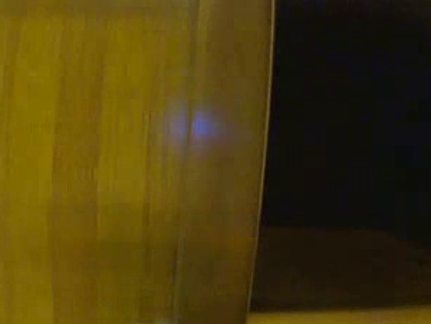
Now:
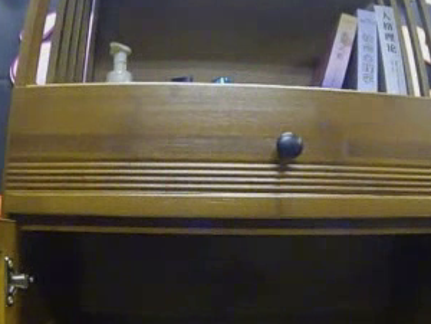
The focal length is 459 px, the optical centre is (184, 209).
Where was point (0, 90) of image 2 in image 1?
out of view
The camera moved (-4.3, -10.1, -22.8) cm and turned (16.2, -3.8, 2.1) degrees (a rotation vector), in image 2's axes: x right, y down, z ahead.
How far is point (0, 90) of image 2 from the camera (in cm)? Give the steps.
Match in image 1: out of view, so can't triangulate
Estimated depth: about 86.9 cm
